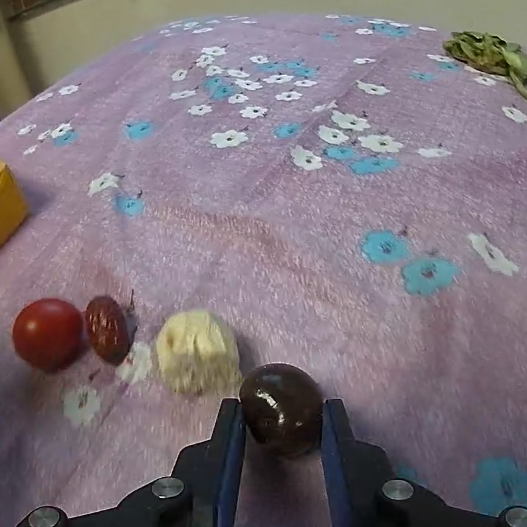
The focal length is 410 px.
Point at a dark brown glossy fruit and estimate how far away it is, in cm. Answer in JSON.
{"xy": [282, 400], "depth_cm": 11.3}
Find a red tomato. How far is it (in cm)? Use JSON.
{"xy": [46, 333], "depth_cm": 14.3}
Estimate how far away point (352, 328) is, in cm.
15.1
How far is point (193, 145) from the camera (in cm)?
25.5
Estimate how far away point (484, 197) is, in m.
0.192
